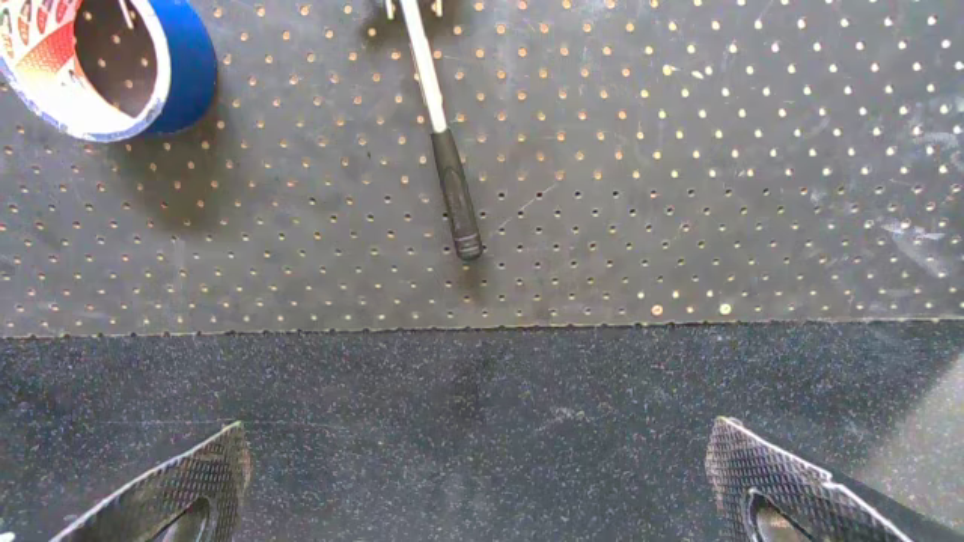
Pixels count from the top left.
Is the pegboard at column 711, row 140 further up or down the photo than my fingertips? The pegboard at column 711, row 140 is further up in the photo.
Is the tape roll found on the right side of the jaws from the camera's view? no
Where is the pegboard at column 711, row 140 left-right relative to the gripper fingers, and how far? Measured left/right from the fingertips, the pegboard sits 5.7 inches to the right.
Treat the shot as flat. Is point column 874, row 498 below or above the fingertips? In the shot, point column 874, row 498 is below the fingertips.
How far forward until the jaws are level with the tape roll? For the fingertips to be even with the tape roll, the arm must advance 9.8 inches.
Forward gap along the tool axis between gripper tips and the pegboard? Along the gripper's pointing direction, the pegboard lies ahead of the fingertips by 9.9 inches.
